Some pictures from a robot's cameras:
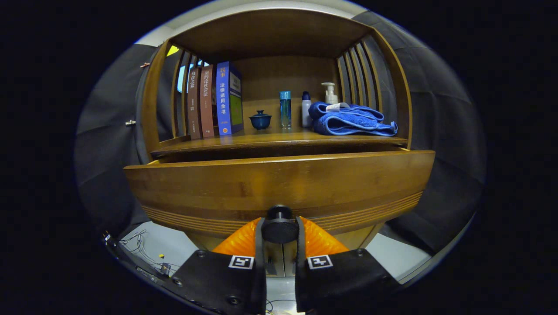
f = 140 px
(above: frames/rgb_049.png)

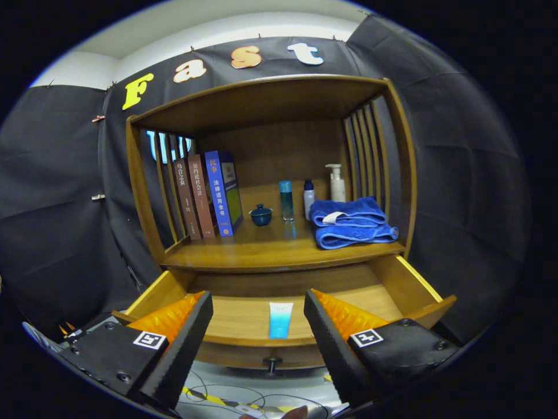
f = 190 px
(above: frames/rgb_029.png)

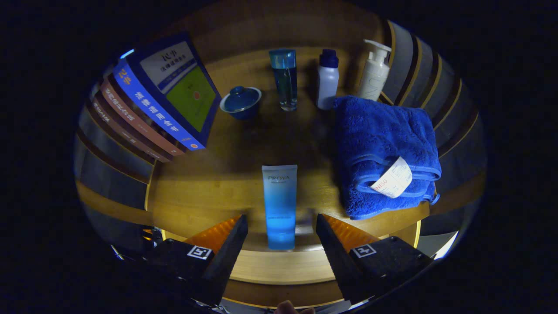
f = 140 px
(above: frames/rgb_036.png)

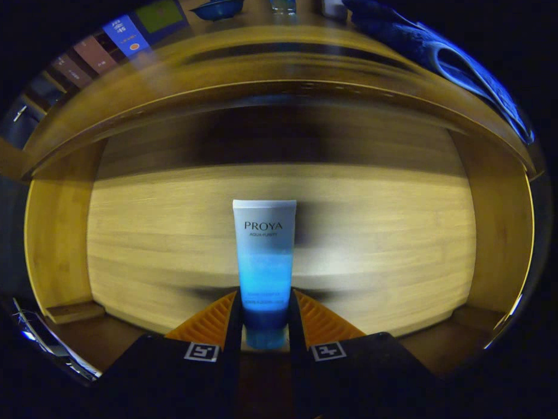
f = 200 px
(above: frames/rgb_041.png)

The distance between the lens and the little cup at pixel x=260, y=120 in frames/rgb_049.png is 40.2cm.
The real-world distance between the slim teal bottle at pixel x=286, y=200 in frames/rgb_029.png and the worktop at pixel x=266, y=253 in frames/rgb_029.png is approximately 22.2cm.
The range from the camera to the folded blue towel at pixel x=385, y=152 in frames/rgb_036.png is 10.4cm.
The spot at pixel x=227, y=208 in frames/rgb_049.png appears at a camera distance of 14.3cm.
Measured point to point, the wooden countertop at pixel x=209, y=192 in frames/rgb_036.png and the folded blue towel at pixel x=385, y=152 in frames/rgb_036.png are 22.8cm apart.
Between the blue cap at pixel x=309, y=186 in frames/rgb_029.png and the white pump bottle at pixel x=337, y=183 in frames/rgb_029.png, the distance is 8.6cm.
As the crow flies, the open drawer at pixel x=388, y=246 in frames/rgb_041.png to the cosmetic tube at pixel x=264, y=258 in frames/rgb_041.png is 9.5cm.
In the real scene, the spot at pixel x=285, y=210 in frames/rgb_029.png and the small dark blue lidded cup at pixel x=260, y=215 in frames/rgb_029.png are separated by 7.7cm, point to point.
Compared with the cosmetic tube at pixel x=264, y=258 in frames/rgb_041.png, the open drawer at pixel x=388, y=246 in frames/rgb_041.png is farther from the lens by 2.7cm.
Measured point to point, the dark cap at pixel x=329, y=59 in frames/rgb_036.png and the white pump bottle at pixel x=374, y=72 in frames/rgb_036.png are 8.8cm apart.
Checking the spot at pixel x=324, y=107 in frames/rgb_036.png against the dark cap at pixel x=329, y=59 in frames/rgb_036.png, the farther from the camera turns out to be the spot at pixel x=324, y=107 in frames/rgb_036.png.
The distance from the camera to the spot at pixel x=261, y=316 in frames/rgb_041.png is 10.7cm.
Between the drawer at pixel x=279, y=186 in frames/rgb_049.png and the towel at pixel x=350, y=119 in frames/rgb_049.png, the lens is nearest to the drawer.
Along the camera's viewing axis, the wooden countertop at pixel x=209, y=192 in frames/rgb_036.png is 19.0cm out.
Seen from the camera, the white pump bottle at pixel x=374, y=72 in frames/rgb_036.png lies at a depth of 13.8cm.
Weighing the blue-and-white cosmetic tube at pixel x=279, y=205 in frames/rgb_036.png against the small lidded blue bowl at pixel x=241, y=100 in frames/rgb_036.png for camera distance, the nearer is the blue-and-white cosmetic tube.
